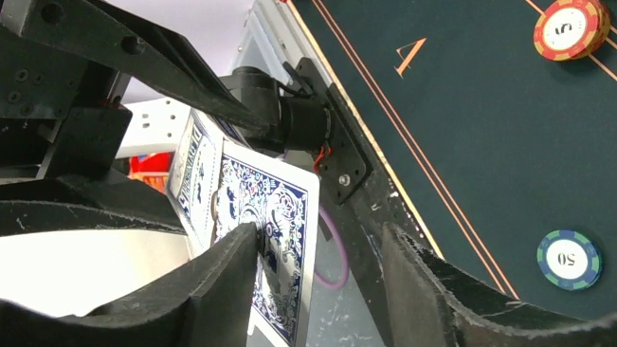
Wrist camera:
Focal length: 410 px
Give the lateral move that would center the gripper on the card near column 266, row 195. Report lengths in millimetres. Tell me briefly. 17 mm to the left, approximately.
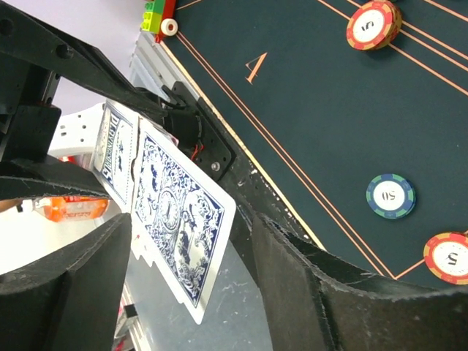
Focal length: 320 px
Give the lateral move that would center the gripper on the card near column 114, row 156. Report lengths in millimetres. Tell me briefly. 49 mm to the left, approximately.
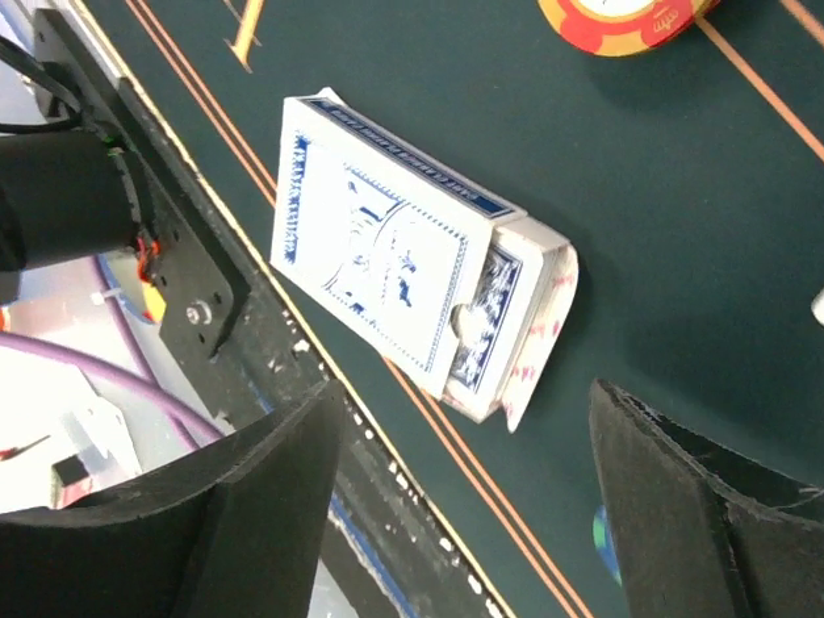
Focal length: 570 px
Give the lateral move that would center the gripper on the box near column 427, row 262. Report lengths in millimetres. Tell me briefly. 10 mm to the left, approximately.
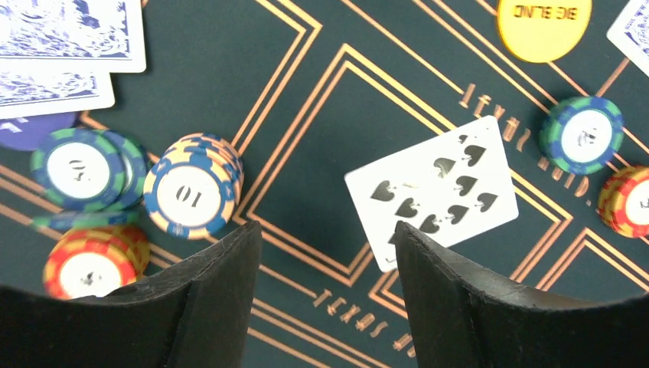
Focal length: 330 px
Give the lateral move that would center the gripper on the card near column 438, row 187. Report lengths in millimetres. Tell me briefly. 62 mm to the right, approximately.
